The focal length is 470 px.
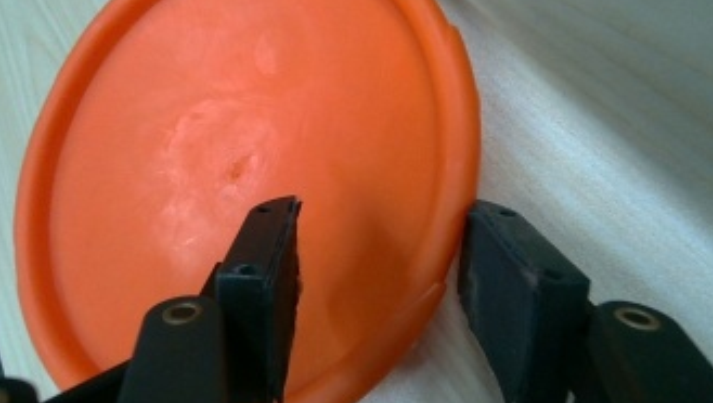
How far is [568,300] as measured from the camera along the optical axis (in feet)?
0.22

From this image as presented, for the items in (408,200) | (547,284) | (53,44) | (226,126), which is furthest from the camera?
(53,44)

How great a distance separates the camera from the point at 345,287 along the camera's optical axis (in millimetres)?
116

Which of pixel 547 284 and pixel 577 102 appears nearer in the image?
pixel 547 284

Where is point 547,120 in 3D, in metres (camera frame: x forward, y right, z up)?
(0.116, 0.046, 0.020)

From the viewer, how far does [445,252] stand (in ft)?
0.29

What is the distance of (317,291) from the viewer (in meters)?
0.11

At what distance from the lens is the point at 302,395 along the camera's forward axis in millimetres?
93

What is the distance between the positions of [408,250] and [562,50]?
6.5cm

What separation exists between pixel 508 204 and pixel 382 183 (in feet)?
0.11

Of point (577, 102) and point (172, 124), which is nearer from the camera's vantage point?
point (577, 102)

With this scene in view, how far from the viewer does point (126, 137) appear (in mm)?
147

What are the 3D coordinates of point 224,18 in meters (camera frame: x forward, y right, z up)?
(0.136, -0.039, 0.054)

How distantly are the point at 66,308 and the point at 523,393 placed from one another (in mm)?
135

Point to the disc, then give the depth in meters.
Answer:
[202, 146], 0.133 meters

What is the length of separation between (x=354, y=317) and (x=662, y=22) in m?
0.10

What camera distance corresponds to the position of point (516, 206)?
0.11 meters

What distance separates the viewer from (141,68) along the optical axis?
150mm
